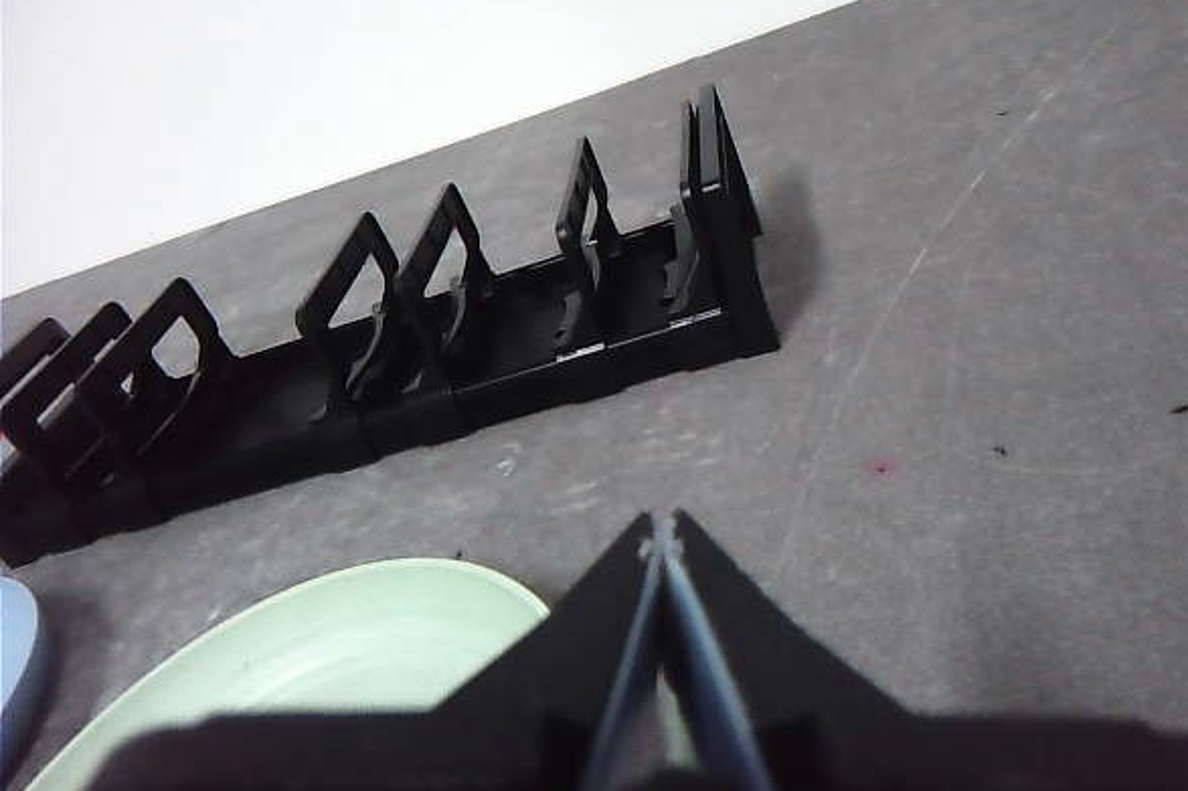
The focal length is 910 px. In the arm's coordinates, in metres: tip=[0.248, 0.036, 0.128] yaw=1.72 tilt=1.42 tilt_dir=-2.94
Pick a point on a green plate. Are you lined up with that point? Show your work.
Green plate: at (306, 688)
Where the gripper would land if lowered straight down: below the image
Error right in the image: about -0.164 m
Error up in the image: about 0.109 m
Image right, in the arm's axes = (cos(yaw), sin(yaw)) = (cos(1.72), sin(1.72)) = (-0.149, 0.989)
Image up, in the arm's axes = (-sin(yaw), cos(yaw)) = (-0.989, -0.149)
Move = error right * image right + error up * image up = -0.164 * (-0.149, 0.989) + 0.109 * (-0.989, -0.149) = (-0.083, -0.178) m
Target = tip + move = (0.248, 0.036) + (-0.083, -0.178) = (0.165, -0.142) m
Distance to move = sqrt((-0.083)^2 + (-0.178)^2) = 0.196 m
Lined up (within 0.02 m)? 0.196 >= 0.02, so no
